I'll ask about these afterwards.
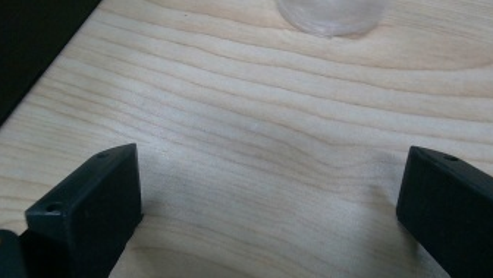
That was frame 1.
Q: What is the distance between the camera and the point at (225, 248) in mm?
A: 94 mm
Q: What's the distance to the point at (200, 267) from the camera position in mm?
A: 91 mm
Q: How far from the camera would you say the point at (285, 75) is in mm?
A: 127 mm
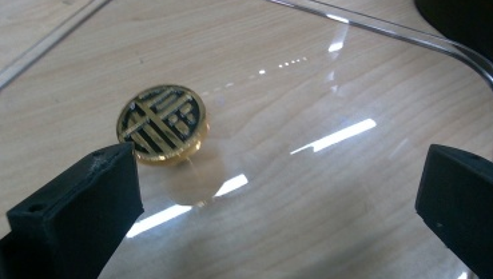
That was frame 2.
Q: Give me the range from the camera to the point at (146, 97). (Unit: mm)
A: 111 mm
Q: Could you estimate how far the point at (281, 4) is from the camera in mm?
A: 187 mm
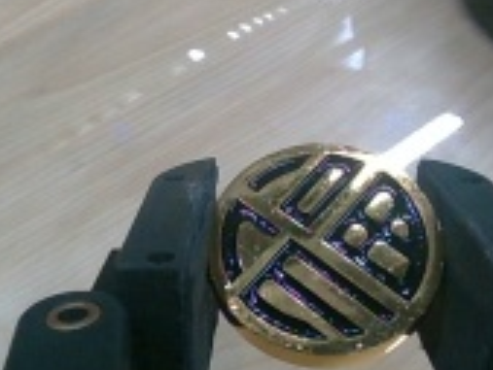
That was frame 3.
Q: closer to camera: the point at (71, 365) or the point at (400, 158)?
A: the point at (71, 365)
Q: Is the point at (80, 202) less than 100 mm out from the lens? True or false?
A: false
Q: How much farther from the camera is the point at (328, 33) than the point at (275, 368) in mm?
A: 71 mm
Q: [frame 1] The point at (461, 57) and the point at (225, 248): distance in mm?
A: 121 mm
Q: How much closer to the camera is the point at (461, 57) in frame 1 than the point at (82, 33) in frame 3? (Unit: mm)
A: 133 mm
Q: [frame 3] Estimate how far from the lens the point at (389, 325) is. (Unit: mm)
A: 84 mm
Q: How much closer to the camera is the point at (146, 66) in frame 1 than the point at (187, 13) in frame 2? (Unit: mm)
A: 60 mm
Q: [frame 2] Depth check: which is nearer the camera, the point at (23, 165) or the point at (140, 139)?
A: the point at (140, 139)
